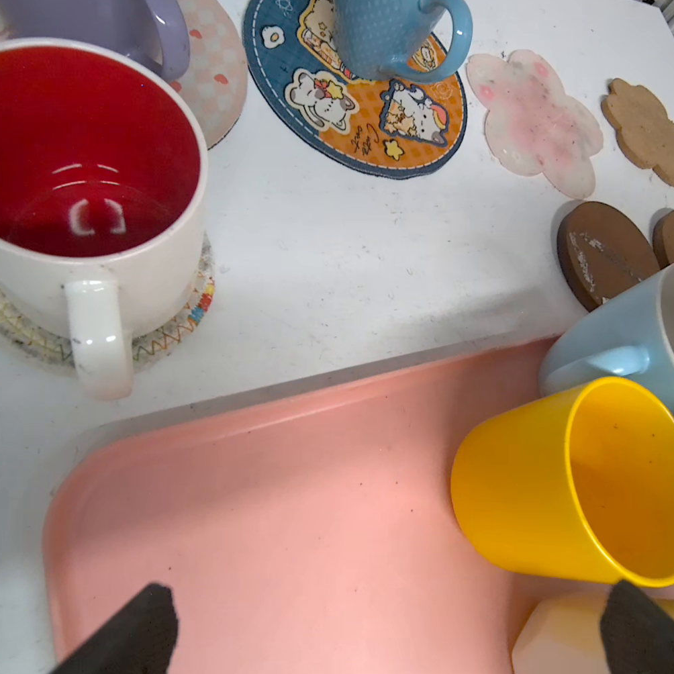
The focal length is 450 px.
Operator: Imagine wiping the image blank with a sideways stroke beginning at the right border. Does the scuffed brown disc at column 605, row 254 vanish ahead of the centre point?
Robot: yes
Operator: Suppose you list the objects from nearest to farthest relative to the camera. Is the yellow cup at column 543, row 491 listed earlier than the scuffed brown disc at column 605, row 254?
Robot: yes
Operator: Suppose you stand behind the camera facing the same way. Which shoulder, right or left, is the scuffed brown disc at column 605, row 254 farther from?
Robot: left
Operator: To look directly at the yellow cup at column 543, row 491, should a person sharing the camera's viewpoint turn left or right?
Robot: right
